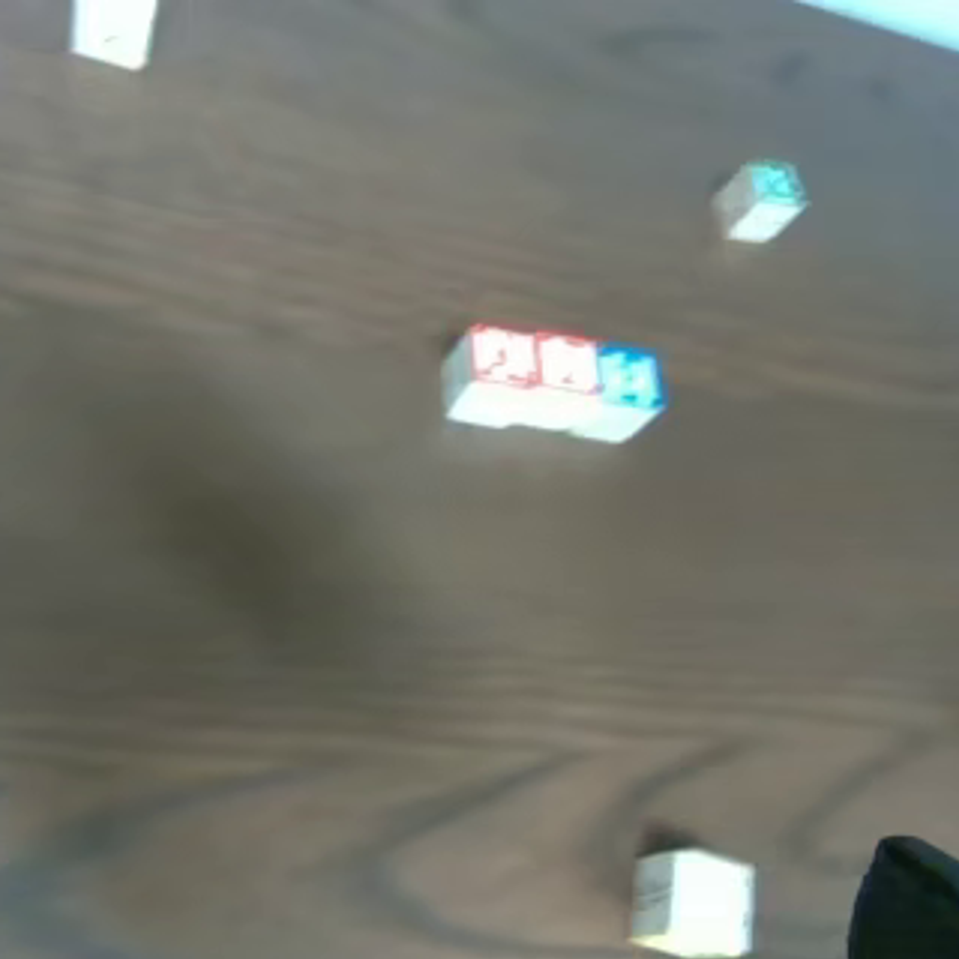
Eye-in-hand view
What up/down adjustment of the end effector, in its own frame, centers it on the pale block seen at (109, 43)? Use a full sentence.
According to the wrist camera, the pale block seen at (109, 43) sits relative to the claw's center line at 3.2 in up.
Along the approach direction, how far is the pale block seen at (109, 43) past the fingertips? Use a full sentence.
The remaining forward travel before the fingers are even with the pale block seen at (109, 43) is 16.3 in.
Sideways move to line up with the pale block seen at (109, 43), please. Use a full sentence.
Laterally, the pale block seen at (109, 43) lies away from the gripper tips by 5.1 in left.
